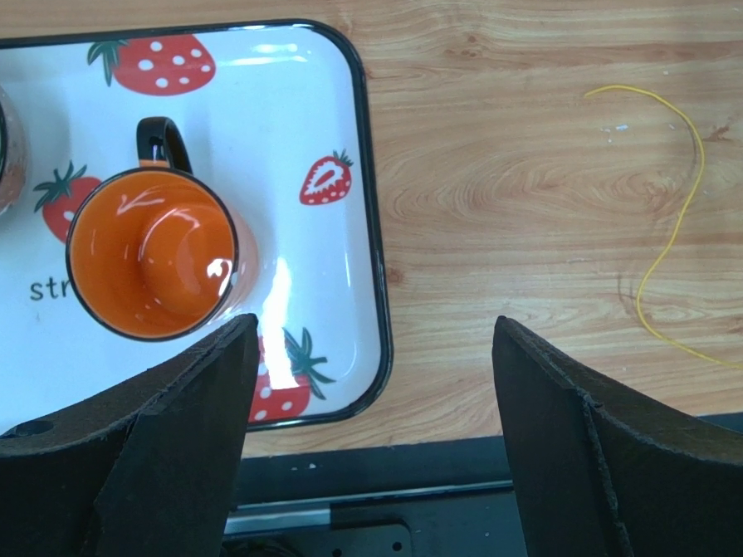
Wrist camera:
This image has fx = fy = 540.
If this photo were cut into a left photo and a right photo, which one, left or right, would the orange mug @ (158,246) mostly fit into?
Left
Mirror this picture across its horizontal midline: is the orange mug @ (158,246) now right or left of centre?
Left
